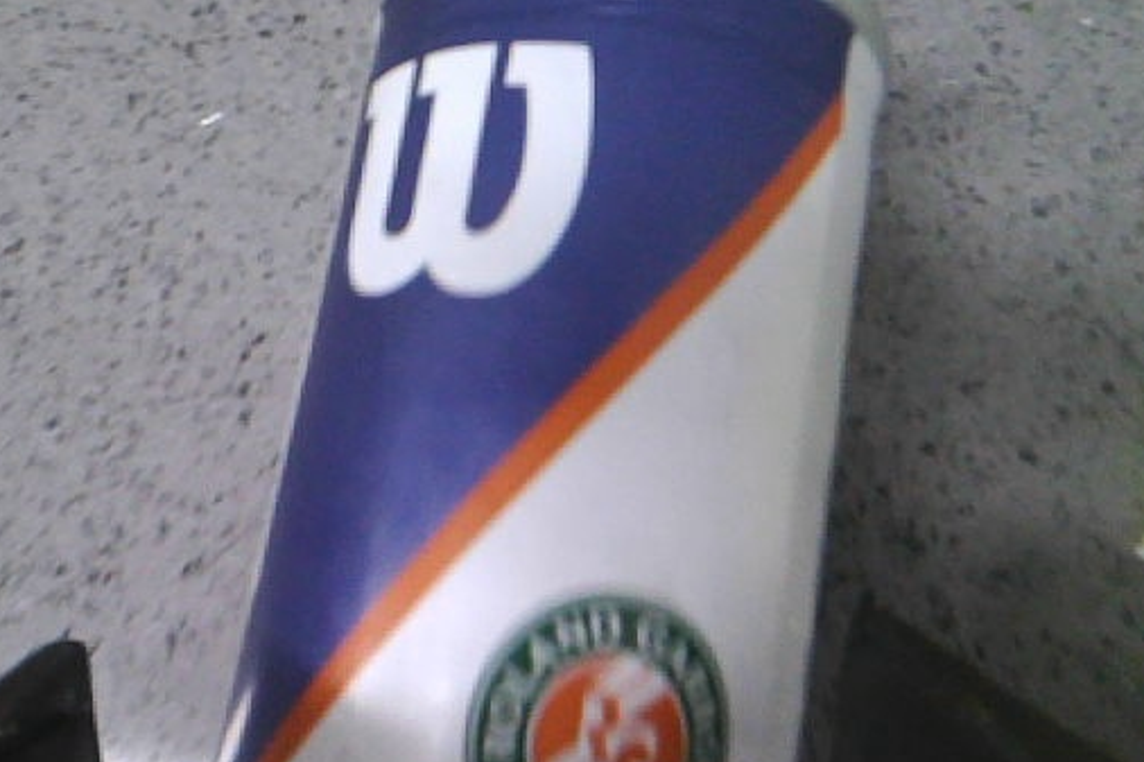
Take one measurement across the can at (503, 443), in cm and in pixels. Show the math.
Real size ≈ 6.4 cm
Edge pixels: (296, 418), (826, 483)
Size in pixels = √((826 - 296)² + (483 - 418)²) = 534 px
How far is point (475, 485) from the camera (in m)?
0.118
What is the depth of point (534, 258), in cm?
12.2
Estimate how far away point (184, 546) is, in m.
0.198
